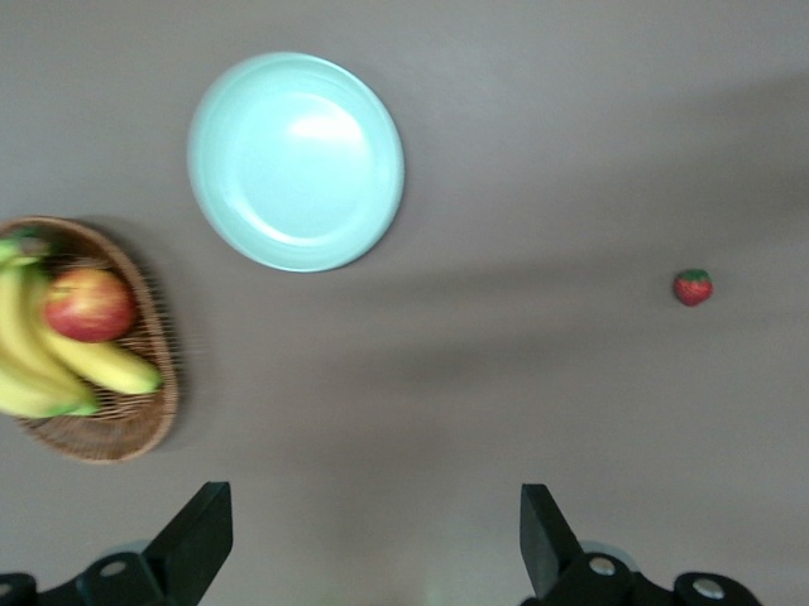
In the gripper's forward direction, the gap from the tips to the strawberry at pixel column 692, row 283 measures 31.3 centimetres.
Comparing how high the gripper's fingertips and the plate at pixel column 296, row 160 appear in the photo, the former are lower.
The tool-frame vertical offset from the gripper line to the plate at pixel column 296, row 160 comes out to 17.8 centimetres up.
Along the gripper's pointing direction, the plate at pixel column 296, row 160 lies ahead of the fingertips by 32.7 centimetres.
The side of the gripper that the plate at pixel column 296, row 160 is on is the left.
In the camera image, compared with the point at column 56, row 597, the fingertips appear higher.
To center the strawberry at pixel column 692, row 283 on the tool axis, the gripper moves 28.4 centimetres to the right and 5.9 centimetres up.
